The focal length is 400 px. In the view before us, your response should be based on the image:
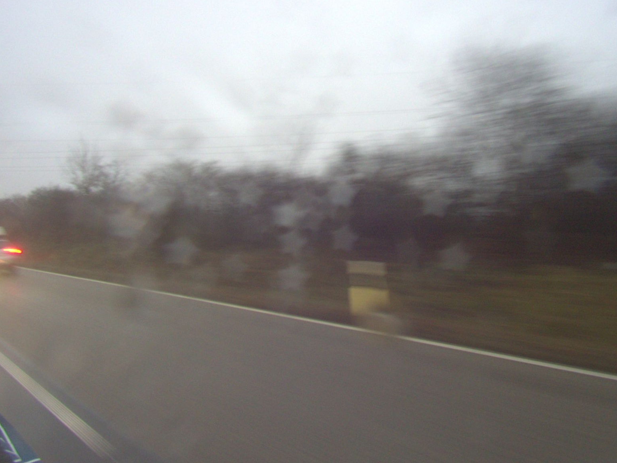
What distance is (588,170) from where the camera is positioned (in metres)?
8.27

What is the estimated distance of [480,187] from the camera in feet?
33.1

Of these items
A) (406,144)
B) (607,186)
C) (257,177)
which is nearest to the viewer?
(607,186)

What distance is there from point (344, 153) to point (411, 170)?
216 centimetres

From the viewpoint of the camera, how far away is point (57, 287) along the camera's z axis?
1190cm

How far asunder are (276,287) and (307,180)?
14.8 ft

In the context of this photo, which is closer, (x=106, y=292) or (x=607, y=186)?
(x=607, y=186)

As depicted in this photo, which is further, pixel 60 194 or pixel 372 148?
pixel 60 194

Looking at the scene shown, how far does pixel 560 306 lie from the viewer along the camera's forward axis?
22.9 ft

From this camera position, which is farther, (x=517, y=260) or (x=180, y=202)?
(x=180, y=202)

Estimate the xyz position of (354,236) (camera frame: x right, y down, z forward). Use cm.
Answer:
(139, 13, 1211)

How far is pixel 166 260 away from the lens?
57.3 feet

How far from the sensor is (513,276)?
26.5 feet

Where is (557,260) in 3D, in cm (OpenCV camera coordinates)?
(513, 58, 814)

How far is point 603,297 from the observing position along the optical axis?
22.5 feet

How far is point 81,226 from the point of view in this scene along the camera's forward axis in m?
28.2

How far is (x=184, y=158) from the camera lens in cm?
1972

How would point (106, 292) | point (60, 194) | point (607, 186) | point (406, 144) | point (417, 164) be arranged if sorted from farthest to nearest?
point (60, 194) → point (406, 144) → point (417, 164) → point (106, 292) → point (607, 186)

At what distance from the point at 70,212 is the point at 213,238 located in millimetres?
18731

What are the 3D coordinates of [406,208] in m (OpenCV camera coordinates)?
(2.80, -0.64, 11.28)

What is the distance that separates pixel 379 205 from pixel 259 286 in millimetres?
4345

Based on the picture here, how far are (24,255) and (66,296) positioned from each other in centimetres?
639

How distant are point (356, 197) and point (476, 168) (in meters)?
3.36
